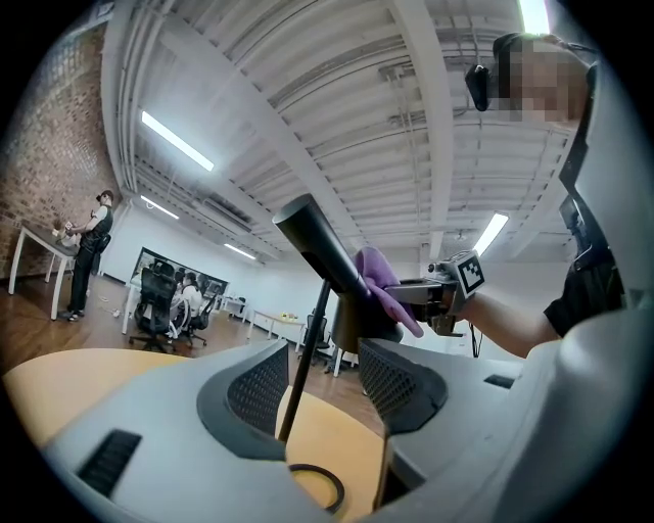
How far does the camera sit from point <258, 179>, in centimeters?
Approximately 237.6 cm.
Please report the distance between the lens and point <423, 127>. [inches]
Point <423, 127> sits about 45.8 in away.
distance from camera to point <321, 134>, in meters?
I'd say 1.536 m.
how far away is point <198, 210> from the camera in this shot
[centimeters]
302.6 cm.
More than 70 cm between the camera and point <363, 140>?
Yes
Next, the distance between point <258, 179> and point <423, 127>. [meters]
Around 2.508 m, point to point.
